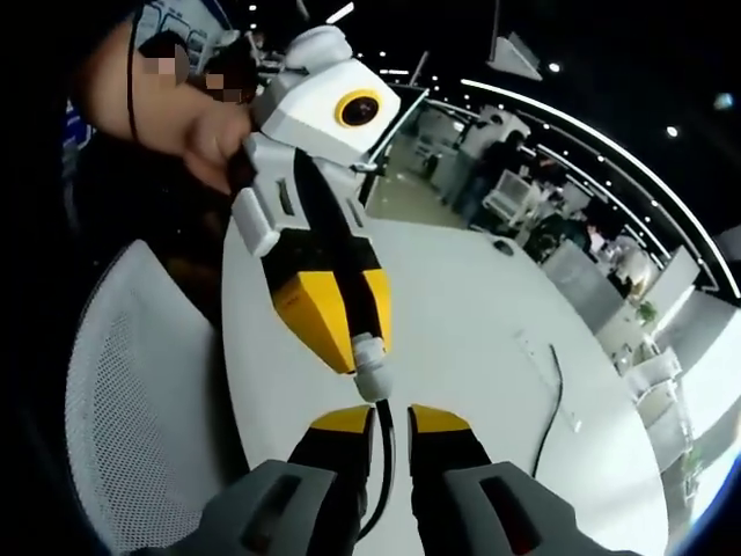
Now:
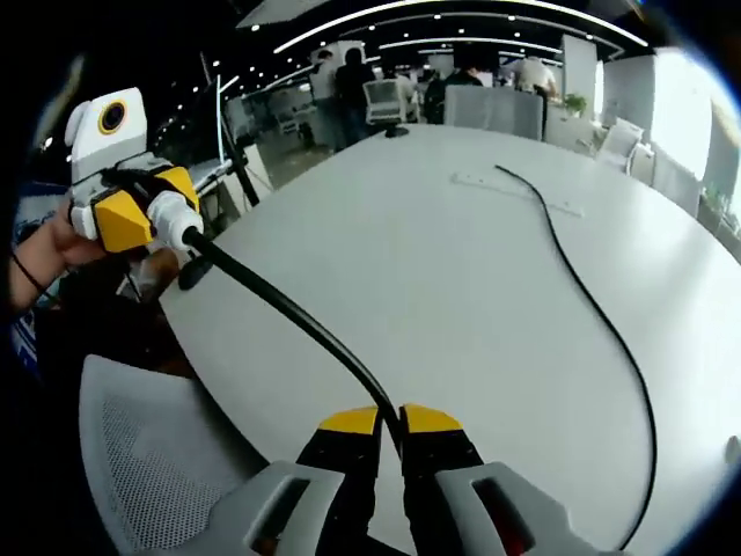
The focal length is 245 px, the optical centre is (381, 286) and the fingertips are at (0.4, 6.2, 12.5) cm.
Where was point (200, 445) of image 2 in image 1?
[189, 391]
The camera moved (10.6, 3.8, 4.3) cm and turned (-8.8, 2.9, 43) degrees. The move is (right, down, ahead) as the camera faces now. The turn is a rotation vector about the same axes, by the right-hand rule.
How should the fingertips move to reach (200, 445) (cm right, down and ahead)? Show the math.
Match in image 1: (189, 391)
Lens distortion: too large to triangulate
Estimated depth ≈ 17.8 cm
Right of the camera ≈ -20.9 cm
Down from the camera ≈ 18.3 cm
From the fingertips = (right, down, depth) - fingertips = (-20.9, 18.3, 17.8) - (0.4, 6.2, 12.5) = (-21.3, 12.1, 5.3) cm
If I closed now, would that point be between the fingertips? no
